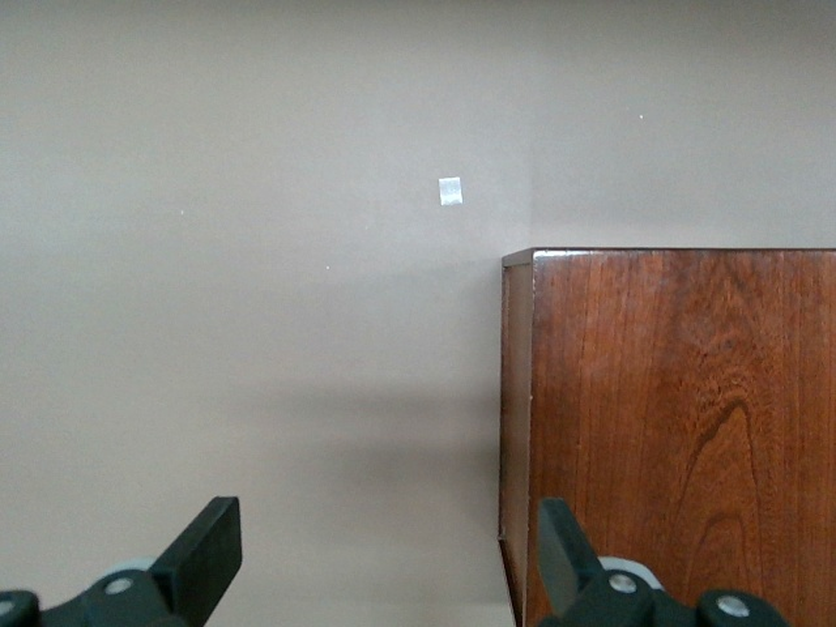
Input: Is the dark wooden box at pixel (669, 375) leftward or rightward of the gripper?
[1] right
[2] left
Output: 1
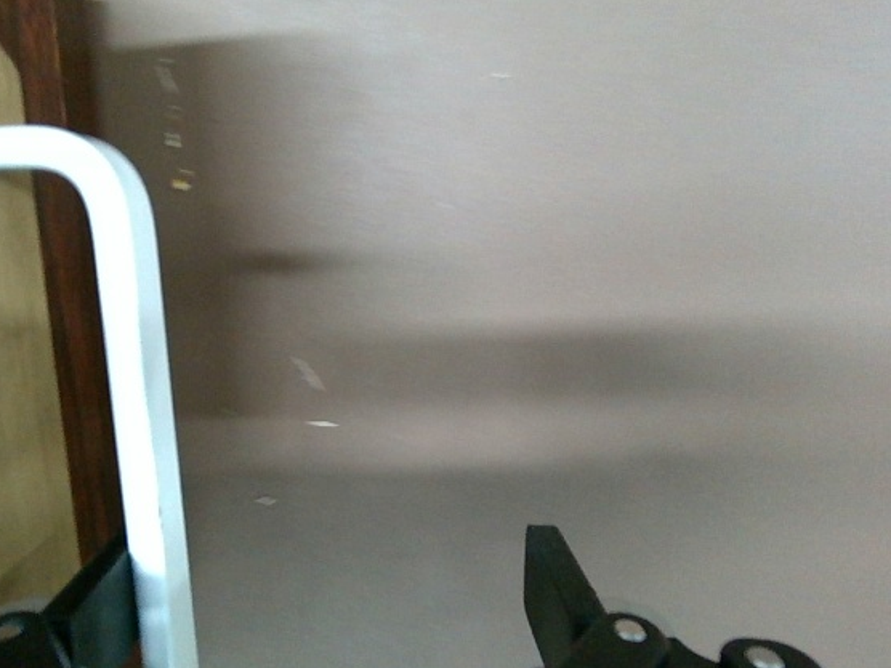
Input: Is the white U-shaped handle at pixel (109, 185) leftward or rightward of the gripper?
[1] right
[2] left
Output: 2
